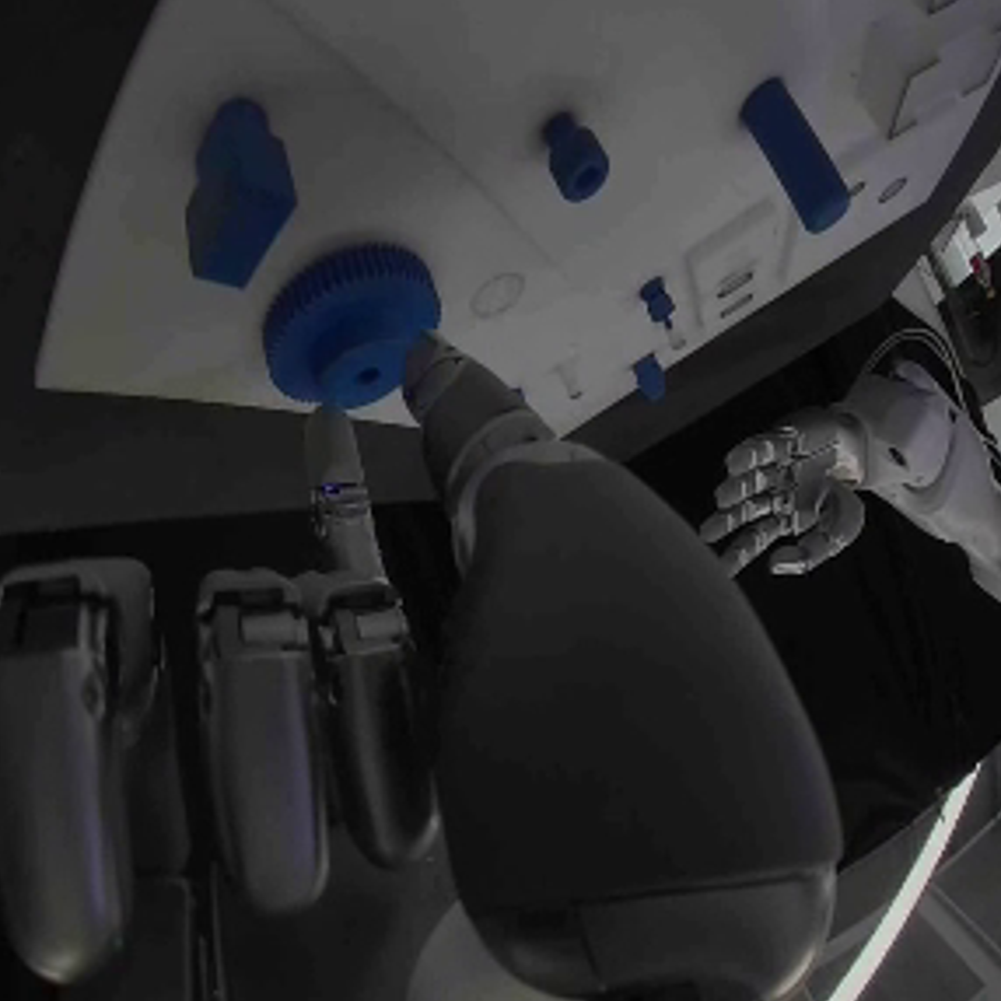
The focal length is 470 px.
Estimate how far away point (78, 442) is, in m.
0.15
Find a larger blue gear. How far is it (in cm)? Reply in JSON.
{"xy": [341, 330], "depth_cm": 13.5}
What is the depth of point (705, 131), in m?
0.11
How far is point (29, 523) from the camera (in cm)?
16.8
